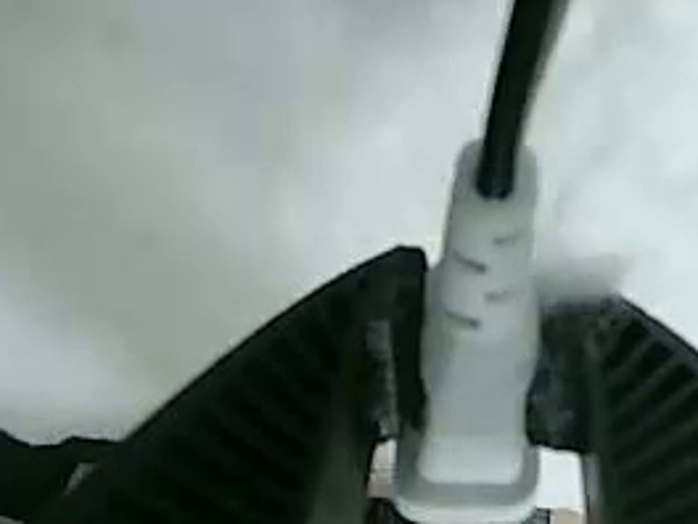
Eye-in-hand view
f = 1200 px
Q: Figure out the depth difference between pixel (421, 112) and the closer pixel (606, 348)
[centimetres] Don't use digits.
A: Four centimetres.
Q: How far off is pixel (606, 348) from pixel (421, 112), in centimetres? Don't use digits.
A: Five centimetres.
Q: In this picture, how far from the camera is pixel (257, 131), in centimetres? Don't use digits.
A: Seventeen centimetres.
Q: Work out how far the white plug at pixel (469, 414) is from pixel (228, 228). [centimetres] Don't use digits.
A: Eight centimetres.
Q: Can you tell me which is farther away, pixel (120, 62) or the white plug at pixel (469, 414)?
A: Pixel (120, 62).
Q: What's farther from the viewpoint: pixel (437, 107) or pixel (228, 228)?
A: Pixel (228, 228).
